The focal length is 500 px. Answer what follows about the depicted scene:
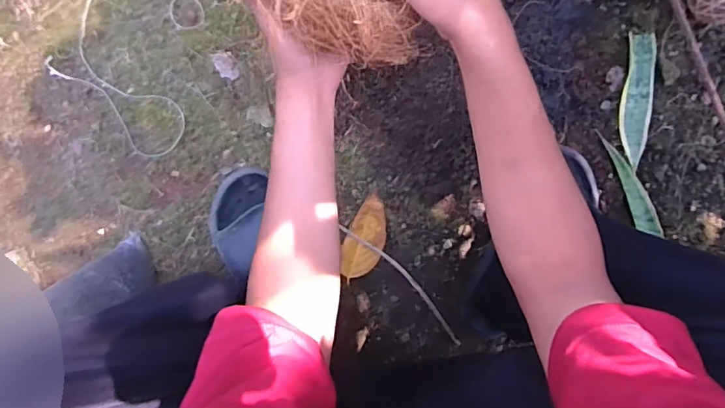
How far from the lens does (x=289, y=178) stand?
1.354 feet

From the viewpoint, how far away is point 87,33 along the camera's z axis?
633 millimetres

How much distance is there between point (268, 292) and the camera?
1.312 feet

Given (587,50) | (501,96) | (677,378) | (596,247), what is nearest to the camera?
(677,378)

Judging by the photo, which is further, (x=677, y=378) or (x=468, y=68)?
(x=468, y=68)

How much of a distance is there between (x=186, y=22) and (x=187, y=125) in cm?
12.9

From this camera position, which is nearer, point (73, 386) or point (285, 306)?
point (73, 386)

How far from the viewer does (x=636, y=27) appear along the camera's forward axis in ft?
2.00

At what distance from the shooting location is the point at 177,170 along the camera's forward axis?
0.66 metres

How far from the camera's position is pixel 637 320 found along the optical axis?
345mm

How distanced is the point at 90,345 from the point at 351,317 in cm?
40.7

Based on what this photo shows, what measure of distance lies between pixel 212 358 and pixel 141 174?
390mm

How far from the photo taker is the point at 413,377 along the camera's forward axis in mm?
706

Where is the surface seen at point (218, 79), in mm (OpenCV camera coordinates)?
(-185, -159, 636)

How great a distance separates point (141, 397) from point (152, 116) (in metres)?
0.42

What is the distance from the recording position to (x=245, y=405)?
309mm

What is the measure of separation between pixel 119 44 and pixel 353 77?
0.30 meters

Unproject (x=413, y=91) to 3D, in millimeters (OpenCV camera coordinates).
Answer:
(65, -144, 634)

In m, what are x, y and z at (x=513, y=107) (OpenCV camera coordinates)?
(0.104, -0.067, 0.341)

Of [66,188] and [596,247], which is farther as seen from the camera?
[66,188]

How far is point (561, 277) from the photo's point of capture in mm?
378

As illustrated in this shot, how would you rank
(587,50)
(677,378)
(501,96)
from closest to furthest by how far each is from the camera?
1. (677,378)
2. (501,96)
3. (587,50)

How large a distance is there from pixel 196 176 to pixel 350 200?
0.20 m
